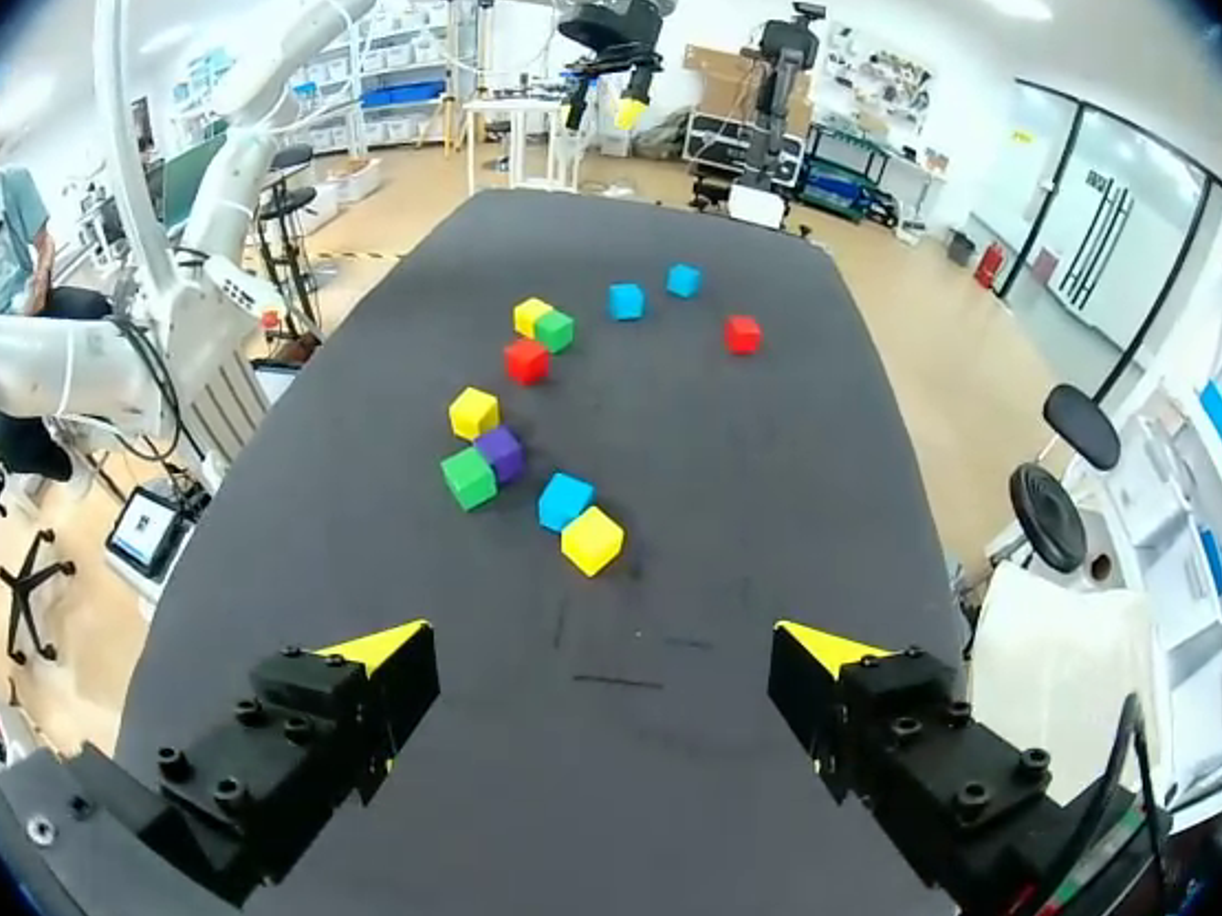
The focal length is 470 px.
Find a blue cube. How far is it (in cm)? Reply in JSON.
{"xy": [569, 494], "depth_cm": 32.7}
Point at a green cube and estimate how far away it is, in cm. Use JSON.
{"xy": [470, 481], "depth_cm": 32.3}
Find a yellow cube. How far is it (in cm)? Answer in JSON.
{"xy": [593, 538], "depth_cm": 30.7}
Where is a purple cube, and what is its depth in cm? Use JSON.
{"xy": [500, 448], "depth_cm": 34.4}
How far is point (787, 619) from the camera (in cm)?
31.7
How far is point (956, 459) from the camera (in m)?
1.594
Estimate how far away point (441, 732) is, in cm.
24.0
